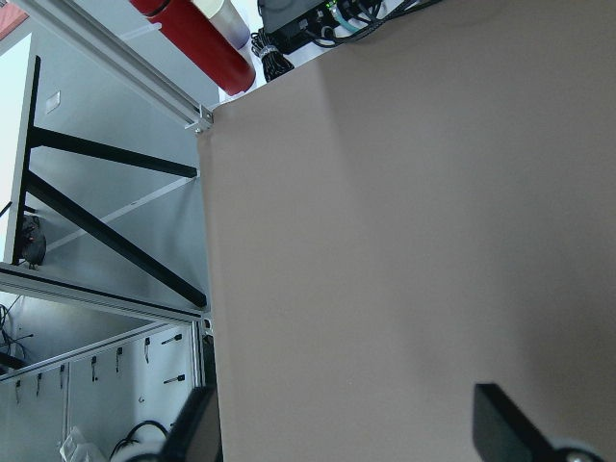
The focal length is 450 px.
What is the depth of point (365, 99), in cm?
56.1
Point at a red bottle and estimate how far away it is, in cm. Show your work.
Pixel: (187, 28)
Opposite edges: (182, 51), (209, 23)
Size in the image = sqrt((209 - 182)^2 + (51 - 23)^2) = 39 px
Actual size: about 5.6 cm
Distance = focal length * actual size / size in the image = 450 * 5.6 / 39 = 64.6 cm
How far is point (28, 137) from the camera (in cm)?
112.7
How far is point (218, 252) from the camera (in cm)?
59.9
